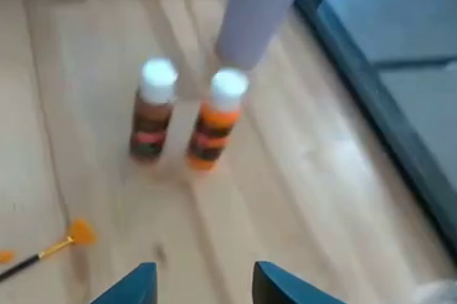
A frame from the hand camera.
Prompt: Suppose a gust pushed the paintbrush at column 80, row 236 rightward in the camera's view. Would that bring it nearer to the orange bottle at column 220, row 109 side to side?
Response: yes

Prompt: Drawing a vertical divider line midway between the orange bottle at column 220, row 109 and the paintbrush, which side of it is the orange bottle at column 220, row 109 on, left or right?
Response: right

